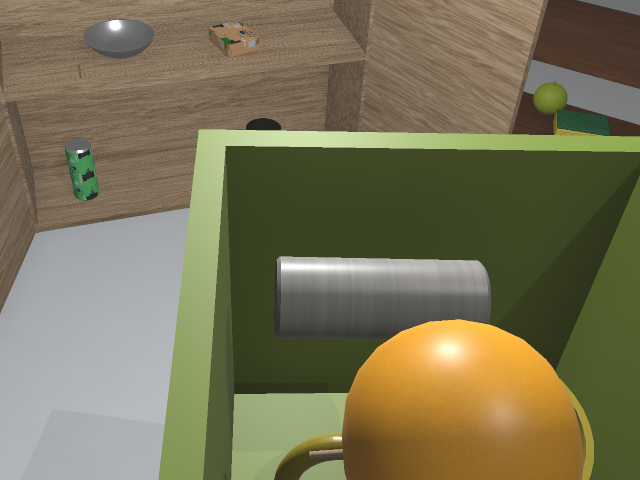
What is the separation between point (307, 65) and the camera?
151.3cm

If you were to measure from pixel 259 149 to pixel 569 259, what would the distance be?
6.27 inches

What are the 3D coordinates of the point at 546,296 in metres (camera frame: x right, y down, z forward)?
(0.113, 0.028, 0.373)

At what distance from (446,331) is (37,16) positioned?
1472 millimetres

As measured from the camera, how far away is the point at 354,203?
0.325m

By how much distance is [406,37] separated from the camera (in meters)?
1.442

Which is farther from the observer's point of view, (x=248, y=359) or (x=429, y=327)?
(x=248, y=359)

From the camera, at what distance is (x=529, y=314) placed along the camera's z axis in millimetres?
382

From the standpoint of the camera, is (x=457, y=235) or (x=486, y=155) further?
(x=457, y=235)

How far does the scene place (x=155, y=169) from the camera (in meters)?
1.732

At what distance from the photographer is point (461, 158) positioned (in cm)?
31.2

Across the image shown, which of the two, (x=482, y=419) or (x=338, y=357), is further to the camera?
(x=338, y=357)

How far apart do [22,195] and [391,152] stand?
1328 mm

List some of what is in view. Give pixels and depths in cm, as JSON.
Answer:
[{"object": "cylinder", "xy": [374, 296], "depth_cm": 28.9}]

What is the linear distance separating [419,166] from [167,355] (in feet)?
3.652

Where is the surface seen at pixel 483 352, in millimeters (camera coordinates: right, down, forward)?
(45, 31, 208)

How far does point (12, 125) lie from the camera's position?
141.2 cm

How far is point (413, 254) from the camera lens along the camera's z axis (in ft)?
1.143
